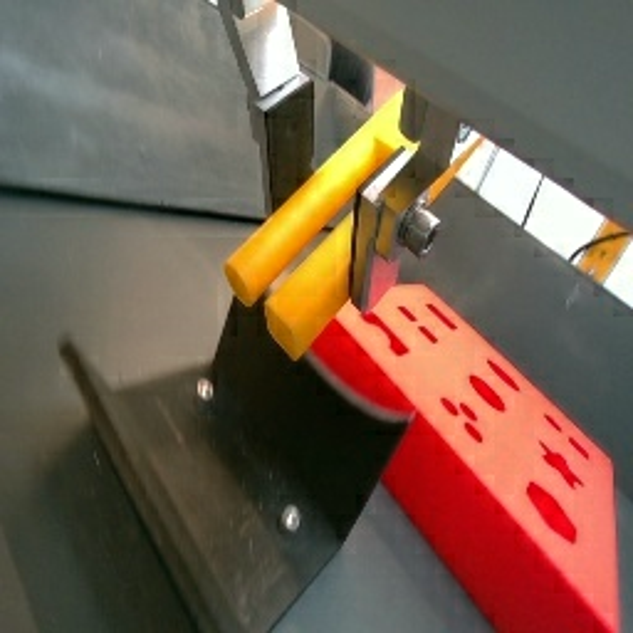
Does the gap between the lens and pixel column 300, row 579 exceed 10 inches?
Nope

Judging from the image, how far is pixel column 535, row 500 from pixel column 325, row 208? Tell me briefly.
8.8 inches

Which is the more distant of pixel column 535, row 500 and pixel column 463, row 80? Tell me briefly.
Farther: pixel column 535, row 500

Tell me the distance between pixel column 545, row 35 and pixel column 458, row 339. Tell me briefly.
Estimated: 14.1 inches.

Estimate the depth separation of pixel column 458, row 339 relative to pixel column 325, row 208. Tell me briefly.
Pixel column 458, row 339 is farther by 9.3 inches.

